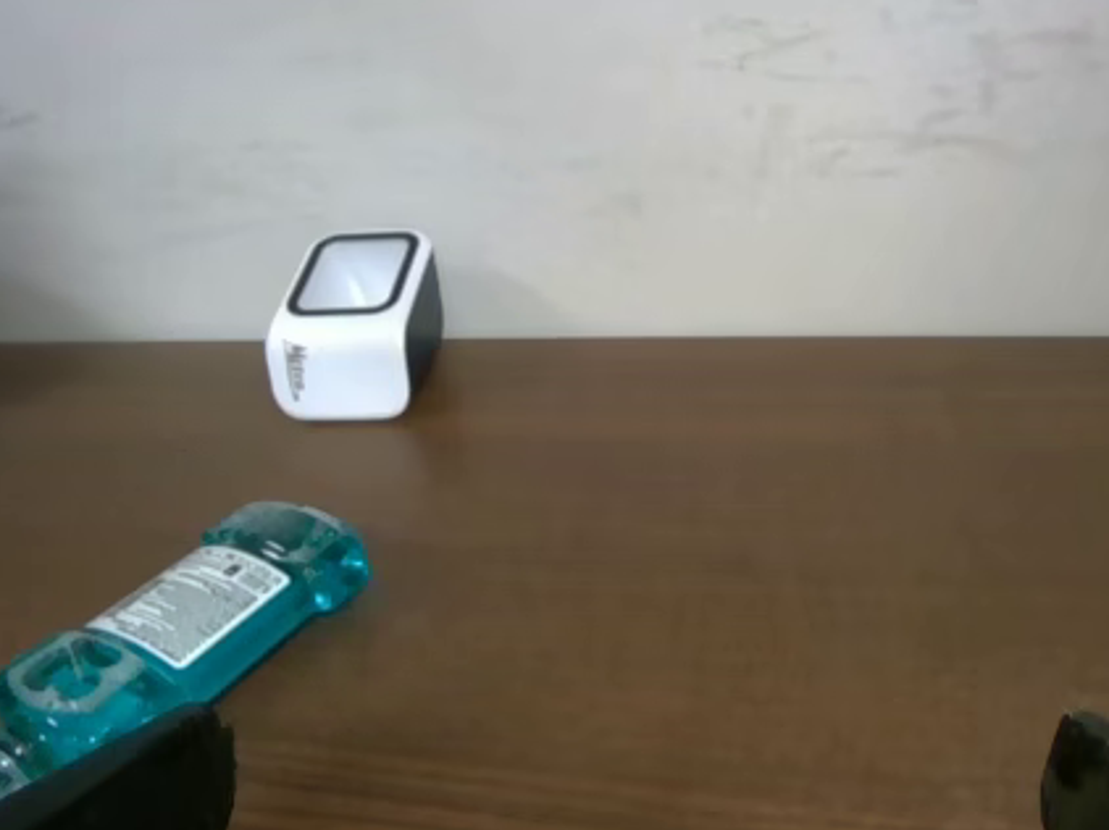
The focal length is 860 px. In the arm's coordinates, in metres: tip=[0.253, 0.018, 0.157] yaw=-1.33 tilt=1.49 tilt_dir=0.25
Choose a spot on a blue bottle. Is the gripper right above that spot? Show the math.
Blue bottle: pixel (158, 655)
Spot straight below the gripper: below the picture
Error right in the picture ~ -0.187 m
Error up in the picture ~ 0.166 m
Picture right, in the arm's axes = (cos(yaw), sin(yaw)) = (cos(-1.33), sin(-1.33)) = (0.238, -0.971)
Picture up, in the arm's axes = (-sin(yaw), cos(yaw)) = (0.971, 0.238)
Move = error right * picture right + error up * picture up = -0.187 * (0.238, -0.971) + 0.166 * (0.971, 0.238) = (0.117, 0.221) m
Goal = tip + move = (0.253, 0.018) + (0.117, 0.221) = (0.370, 0.239) m
Length of the move = sqrt(0.117**2 + 0.221**2) = 0.250 m
Lined up (within 0.02 m)? 0.250 >= 0.02, so no
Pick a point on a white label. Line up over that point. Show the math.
White label: pixel (195, 602)
Spot straight below the gripper: below the picture
Error right in the picture ~ -0.184 m
Error up in the picture ~ 0.193 m
Picture right, in the arm's axes = (cos(yaw), sin(yaw)) = (cos(-1.33), sin(-1.33)) = (0.238, -0.971)
Picture up, in the arm's axes = (-sin(yaw), cos(yaw)) = (0.971, 0.238)
Move = error right * picture right + error up * picture up = -0.184 * (0.238, -0.971) + 0.193 * (0.971, 0.238) = (0.144, 0.225) m
Goal = tip + move = (0.253, 0.018) + (0.144, 0.225) = (0.397, 0.243) m
Length of the move = sqrt(0.144**2 + 0.225**2) = 0.267 m
Lined up to begin with (within 0.02 m)? 0.267 >= 0.02, so no
